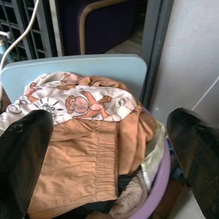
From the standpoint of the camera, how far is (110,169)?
259mm

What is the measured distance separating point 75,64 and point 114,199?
12.40 inches

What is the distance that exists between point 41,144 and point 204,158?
0.070 metres

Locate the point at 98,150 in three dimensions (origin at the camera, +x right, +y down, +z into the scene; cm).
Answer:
(-1.8, 6.2, 27.6)

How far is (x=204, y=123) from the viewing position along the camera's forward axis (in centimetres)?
7.9

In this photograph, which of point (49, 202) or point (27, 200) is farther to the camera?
point (49, 202)

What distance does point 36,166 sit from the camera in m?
0.079

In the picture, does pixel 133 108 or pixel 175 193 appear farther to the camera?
pixel 175 193

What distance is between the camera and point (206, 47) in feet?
2.246

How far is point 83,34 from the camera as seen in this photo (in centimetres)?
133.7

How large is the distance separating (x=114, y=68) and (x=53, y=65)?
0.148 meters

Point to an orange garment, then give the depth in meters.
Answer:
(89,157), 0.269 meters

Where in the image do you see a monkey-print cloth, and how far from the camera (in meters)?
(82,102), 0.344 meters

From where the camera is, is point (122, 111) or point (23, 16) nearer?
point (122, 111)

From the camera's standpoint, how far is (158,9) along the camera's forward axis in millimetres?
660

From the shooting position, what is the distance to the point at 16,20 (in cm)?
110.4

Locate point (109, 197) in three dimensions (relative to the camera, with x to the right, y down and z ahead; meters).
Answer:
(0.000, 0.118, 0.245)

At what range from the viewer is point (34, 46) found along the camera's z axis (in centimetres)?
120.1

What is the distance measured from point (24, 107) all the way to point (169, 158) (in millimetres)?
279
